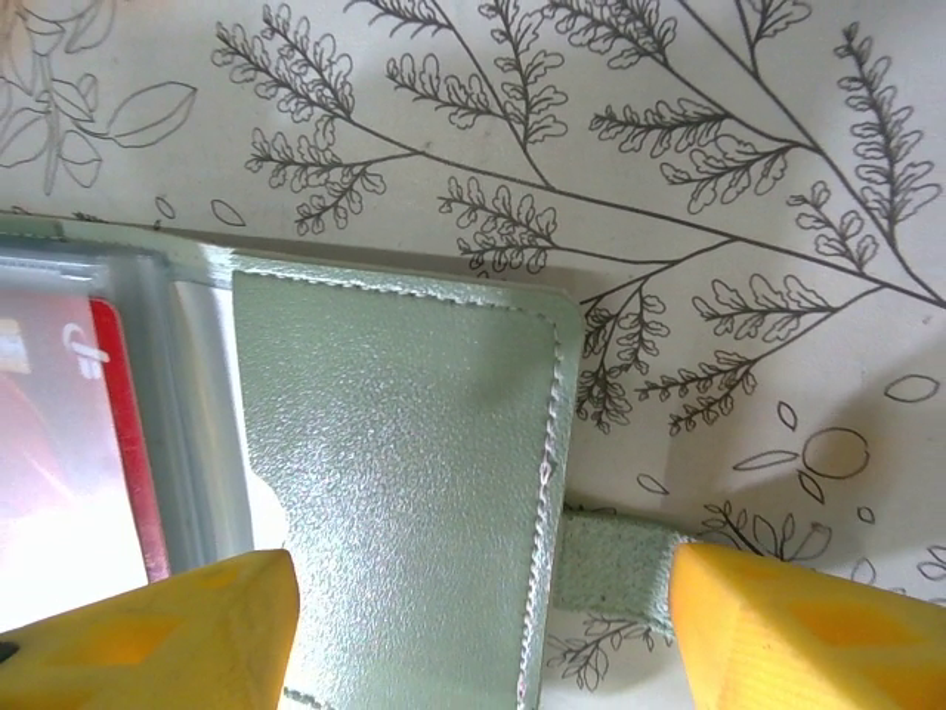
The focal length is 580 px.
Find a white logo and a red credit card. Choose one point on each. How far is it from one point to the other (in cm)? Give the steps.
White logo: pixel (90, 358), depth ≈ 10.7 cm
Red credit card: pixel (80, 525), depth ≈ 12.6 cm
Difference in the image plane ≈ 4.0 cm
Depth difference = 12.6 - 10.7 = 1.9 cm
Straight-line distance = √(difference in the image plane² + depth difference²) = √(4.0² + 1.9²) = 4.4 cm
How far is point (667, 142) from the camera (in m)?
0.08
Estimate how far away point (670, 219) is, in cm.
8.2
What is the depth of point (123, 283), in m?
0.10
